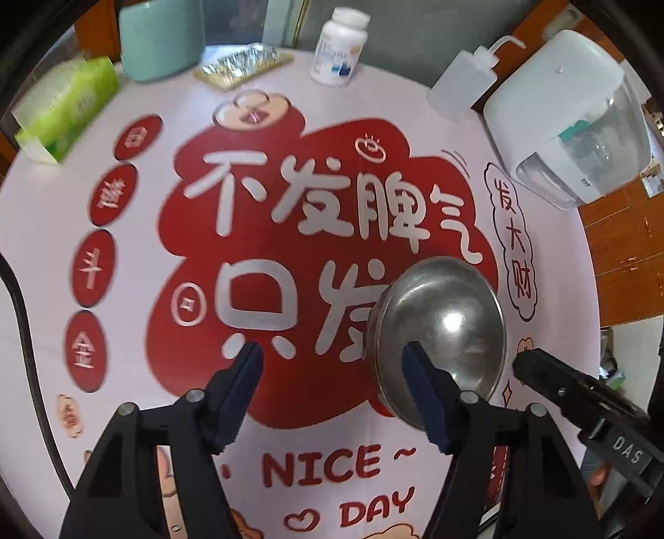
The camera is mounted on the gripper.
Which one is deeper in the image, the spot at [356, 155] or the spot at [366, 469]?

the spot at [356, 155]

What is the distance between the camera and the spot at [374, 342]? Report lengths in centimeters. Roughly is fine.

13 cm

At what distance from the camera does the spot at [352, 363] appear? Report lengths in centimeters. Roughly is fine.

18 cm

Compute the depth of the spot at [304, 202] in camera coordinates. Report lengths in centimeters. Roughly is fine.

20 cm

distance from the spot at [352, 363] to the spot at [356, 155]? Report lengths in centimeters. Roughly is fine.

19 cm

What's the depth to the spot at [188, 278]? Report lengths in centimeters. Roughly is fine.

16 cm

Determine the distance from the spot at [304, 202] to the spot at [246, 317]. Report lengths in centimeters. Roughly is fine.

10 cm

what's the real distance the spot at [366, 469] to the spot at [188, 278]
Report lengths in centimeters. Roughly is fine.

20 cm

